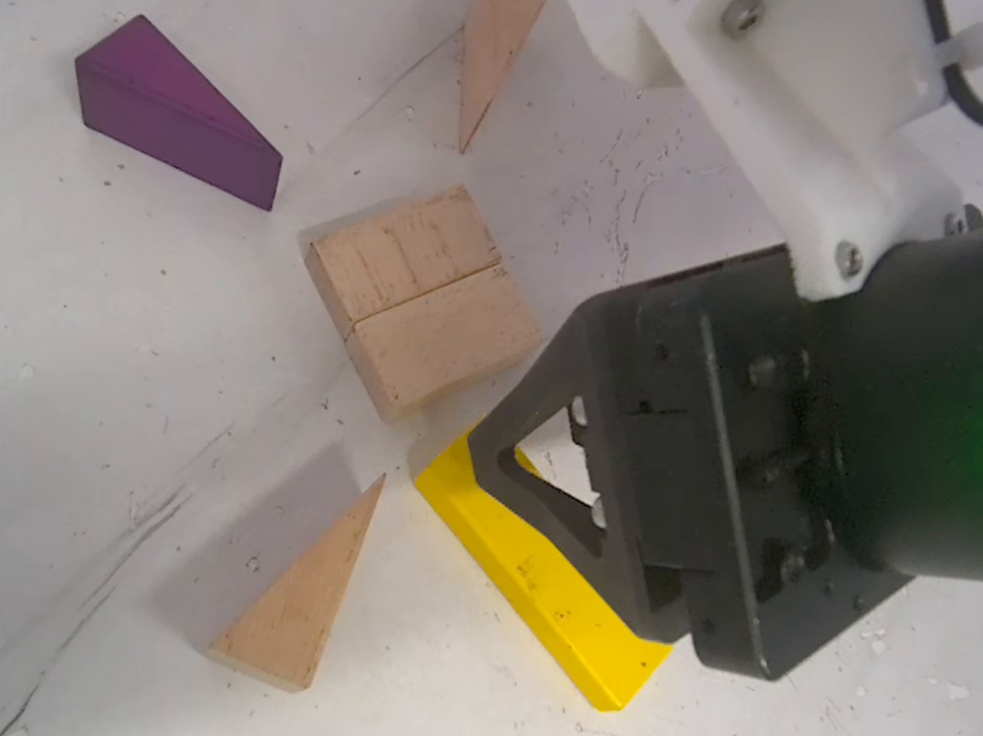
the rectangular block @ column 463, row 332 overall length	6.0 cm
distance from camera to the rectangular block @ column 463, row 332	25.9 cm
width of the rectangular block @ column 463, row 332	3.0 cm
